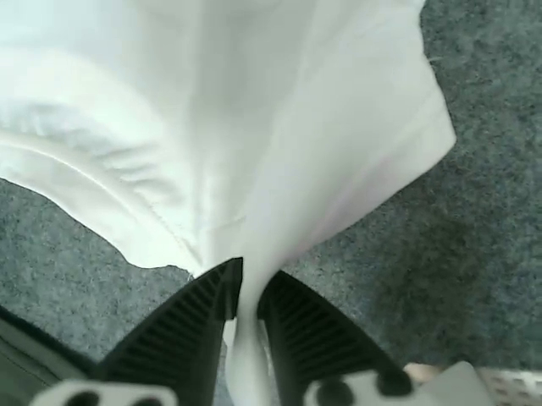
- So how far is the surface at (208, 66) from the surface at (417, 373)?
1) 19.2 cm
2) 8.9 cm
3) 13.1 cm
4) 6.1 cm
- 1)
- Pick the farther one: the surface at (384, 79) or the surface at (417, 373).
1) the surface at (384, 79)
2) the surface at (417, 373)
- 2)
- how far away is the surface at (445, 142) from the camera in this shot
1) 80.6 cm
2) 37.9 cm
3) 17.8 cm
- 3)
